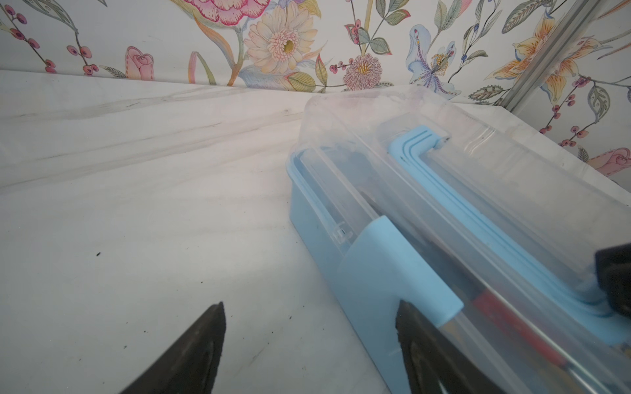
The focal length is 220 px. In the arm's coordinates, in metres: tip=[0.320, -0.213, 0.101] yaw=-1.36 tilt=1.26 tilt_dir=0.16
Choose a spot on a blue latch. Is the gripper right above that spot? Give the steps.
Blue latch: pixel (385, 263)
Where the gripper would land: (289, 364)
Offset right in the picture ≈ 0.033 m
Offset up in the picture ≈ 0.021 m
Picture right, in the arm's axes = (cos(yaw), sin(yaw)) = (cos(-1.36), sin(-1.36)) = (0.209, -0.978)
Picture up, in the arm's axes = (-sin(yaw), cos(yaw)) = (0.978, 0.209)
Move = offset right · picture right + offset up · picture up = 0.033 · (0.209, -0.978) + 0.021 · (0.978, 0.209) = (0.027, -0.028) m
Target = tip + move = (0.320, -0.213) + (0.027, -0.028) = (0.347, -0.241) m
Length of the move = √(0.027² + (-0.028)²) = 0.039 m
Lined up (within 0.02 m)? 0.039 ≥ 0.02, so no
